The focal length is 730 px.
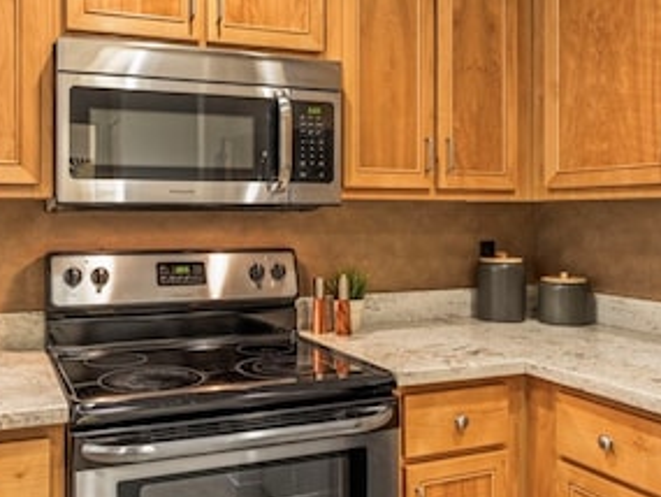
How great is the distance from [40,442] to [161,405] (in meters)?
0.26

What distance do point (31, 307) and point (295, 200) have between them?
33.1 inches

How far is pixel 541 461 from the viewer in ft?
6.73

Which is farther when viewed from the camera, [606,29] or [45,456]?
[606,29]

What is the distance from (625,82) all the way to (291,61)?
3.20ft

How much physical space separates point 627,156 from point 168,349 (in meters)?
1.44

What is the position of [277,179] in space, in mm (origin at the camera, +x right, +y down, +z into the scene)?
(-155, -193, 2046)

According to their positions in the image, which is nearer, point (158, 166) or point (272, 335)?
point (158, 166)

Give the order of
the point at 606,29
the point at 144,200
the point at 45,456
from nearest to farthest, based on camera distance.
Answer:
the point at 45,456 → the point at 144,200 → the point at 606,29

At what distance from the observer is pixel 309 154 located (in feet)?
6.87

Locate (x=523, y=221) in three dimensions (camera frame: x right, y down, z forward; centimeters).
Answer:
(75, -11, 297)

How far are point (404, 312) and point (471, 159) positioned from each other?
606mm

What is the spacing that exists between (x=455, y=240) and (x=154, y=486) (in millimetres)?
1571

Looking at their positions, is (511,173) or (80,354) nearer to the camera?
(80,354)

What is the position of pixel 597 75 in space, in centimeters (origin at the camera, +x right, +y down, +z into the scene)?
(80, -53, 230)

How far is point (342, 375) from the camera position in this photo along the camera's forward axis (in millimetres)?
1845

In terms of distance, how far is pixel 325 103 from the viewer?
2107 millimetres

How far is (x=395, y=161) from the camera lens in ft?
7.58

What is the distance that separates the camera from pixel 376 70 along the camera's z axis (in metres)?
2.26

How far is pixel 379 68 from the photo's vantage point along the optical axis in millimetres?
2263

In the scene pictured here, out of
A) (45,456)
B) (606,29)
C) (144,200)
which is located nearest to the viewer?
(45,456)

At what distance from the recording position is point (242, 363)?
1.98 meters

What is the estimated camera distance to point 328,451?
181 centimetres
